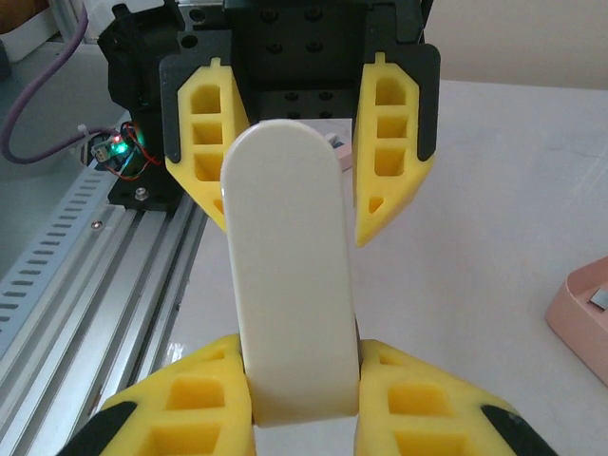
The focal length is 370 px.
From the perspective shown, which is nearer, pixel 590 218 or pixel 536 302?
pixel 536 302

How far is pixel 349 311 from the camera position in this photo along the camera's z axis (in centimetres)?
6.9

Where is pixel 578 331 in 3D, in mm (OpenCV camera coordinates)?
(199, 74, 266)

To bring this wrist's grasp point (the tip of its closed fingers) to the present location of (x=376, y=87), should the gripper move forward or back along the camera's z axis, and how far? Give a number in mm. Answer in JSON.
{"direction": "forward", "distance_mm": 35}

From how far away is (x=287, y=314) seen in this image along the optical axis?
0.223 ft

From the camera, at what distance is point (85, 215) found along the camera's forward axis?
0.36 metres

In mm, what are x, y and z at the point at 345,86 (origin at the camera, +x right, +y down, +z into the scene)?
(20, -64, 169)

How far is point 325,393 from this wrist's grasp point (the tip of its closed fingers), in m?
0.02

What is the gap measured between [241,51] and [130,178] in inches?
10.98

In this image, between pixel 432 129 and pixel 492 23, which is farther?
pixel 492 23

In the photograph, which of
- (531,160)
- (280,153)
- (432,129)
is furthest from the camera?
(531,160)

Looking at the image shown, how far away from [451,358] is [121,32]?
0.37 m

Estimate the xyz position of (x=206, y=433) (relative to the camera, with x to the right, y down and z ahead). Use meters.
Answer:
(-0.015, 0.032, 0.058)

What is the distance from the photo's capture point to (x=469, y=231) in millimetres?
366

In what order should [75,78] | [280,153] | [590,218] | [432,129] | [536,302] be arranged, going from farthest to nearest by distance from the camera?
[75,78]
[590,218]
[536,302]
[432,129]
[280,153]

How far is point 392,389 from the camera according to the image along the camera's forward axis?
6.9cm

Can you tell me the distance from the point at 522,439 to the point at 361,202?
0.280 ft

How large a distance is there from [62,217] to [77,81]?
0.988 ft

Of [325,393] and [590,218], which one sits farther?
[590,218]

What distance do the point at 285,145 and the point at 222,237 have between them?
289mm

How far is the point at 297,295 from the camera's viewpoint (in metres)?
0.07

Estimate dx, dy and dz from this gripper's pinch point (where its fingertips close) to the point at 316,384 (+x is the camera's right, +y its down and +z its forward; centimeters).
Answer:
(0.1, -0.4, -2.4)

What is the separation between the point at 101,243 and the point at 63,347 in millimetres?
99

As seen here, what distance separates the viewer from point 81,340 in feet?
0.89

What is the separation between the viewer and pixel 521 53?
0.63 m

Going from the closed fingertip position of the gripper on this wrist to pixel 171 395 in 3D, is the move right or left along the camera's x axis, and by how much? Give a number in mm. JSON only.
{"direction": "left", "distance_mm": 24}

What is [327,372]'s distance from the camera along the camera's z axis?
0.07m
